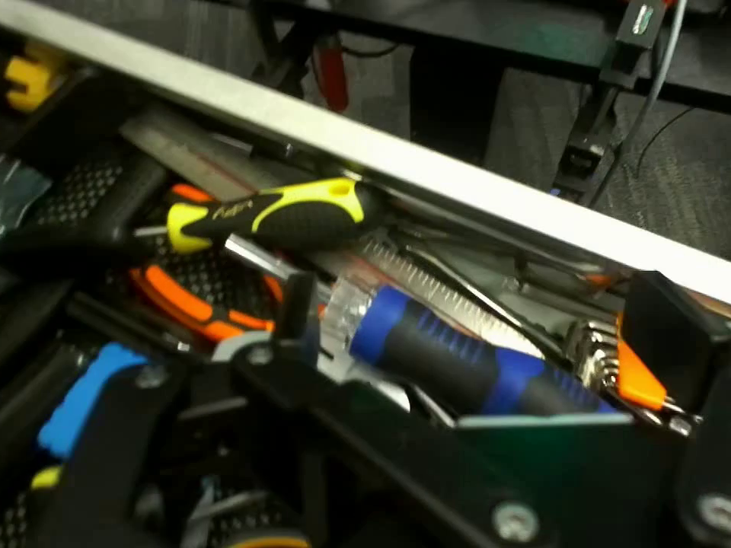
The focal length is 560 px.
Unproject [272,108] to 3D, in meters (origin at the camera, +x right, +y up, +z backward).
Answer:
(-0.052, 0.094, -0.322)

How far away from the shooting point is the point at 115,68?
0.348 metres

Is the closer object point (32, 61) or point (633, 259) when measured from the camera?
point (633, 259)

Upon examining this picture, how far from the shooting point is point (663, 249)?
25.8 centimetres

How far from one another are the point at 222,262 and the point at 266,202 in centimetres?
4.6

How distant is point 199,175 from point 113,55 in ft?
0.327

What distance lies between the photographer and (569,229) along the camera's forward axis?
269 mm

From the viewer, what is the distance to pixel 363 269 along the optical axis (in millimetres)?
305

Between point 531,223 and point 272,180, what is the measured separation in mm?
150

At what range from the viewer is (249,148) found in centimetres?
34.7

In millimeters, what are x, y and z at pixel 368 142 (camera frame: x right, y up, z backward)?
(2, 71, -304)

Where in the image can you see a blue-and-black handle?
(448, 361)

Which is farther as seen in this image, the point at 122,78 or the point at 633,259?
the point at 122,78

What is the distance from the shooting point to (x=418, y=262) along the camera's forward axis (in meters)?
0.312

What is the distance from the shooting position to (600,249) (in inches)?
10.36

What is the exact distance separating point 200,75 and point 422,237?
16.3 centimetres

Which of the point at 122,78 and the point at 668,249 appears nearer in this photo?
the point at 668,249

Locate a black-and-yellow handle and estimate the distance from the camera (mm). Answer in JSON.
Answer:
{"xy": [303, 214], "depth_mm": 289}

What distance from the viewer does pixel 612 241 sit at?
0.263m
